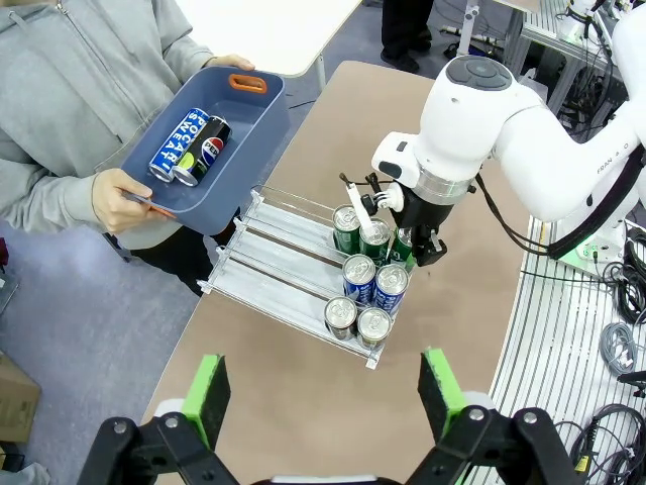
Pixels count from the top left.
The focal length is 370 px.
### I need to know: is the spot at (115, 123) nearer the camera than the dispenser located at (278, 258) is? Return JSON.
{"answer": true}

